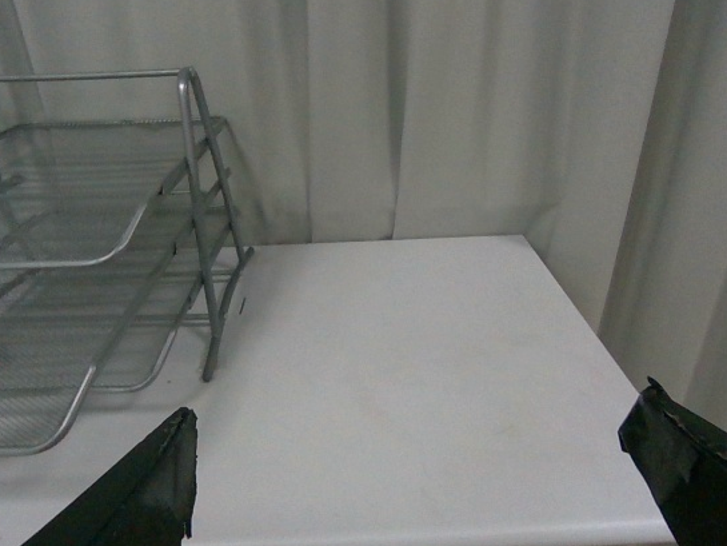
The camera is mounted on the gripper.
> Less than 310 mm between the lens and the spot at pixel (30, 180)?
No.
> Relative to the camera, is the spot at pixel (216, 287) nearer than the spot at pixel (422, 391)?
No.
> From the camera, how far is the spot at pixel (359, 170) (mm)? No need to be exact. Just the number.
742
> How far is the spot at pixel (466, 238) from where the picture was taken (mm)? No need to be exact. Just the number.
818
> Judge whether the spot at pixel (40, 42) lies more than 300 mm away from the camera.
Yes.
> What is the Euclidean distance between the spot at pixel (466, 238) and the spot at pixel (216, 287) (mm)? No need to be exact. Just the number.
379
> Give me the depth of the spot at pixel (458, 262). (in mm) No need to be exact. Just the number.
750
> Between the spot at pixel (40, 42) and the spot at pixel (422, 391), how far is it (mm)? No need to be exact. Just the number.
600
